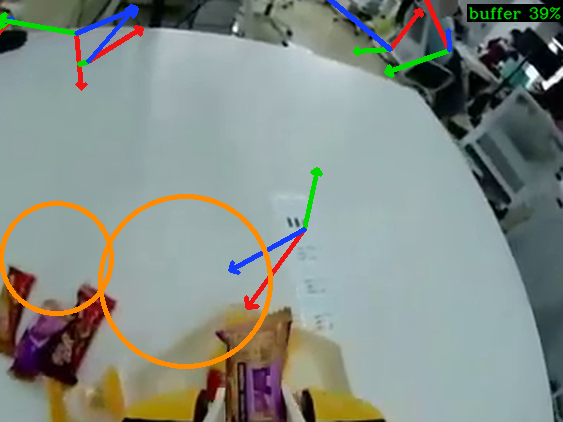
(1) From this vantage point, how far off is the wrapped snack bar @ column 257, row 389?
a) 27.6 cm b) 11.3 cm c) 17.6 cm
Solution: b
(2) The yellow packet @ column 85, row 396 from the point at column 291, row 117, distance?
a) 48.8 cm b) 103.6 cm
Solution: a
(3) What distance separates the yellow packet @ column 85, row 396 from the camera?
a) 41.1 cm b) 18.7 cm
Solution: b
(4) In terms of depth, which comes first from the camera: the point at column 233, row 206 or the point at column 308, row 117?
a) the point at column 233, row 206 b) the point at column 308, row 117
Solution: a
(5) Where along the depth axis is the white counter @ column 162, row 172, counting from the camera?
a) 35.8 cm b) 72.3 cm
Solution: a
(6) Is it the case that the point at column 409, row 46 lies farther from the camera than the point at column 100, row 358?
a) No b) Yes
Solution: b
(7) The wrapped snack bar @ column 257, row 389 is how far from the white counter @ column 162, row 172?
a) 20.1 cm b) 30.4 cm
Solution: b
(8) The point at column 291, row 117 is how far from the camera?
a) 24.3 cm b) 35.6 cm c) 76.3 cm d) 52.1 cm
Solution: d
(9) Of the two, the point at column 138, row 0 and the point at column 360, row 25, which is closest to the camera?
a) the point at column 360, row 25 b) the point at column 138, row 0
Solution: b
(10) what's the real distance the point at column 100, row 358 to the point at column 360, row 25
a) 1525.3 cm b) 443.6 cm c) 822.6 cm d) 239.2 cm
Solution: b
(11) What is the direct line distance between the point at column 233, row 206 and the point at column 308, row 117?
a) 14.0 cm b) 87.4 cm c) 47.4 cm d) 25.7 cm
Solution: d
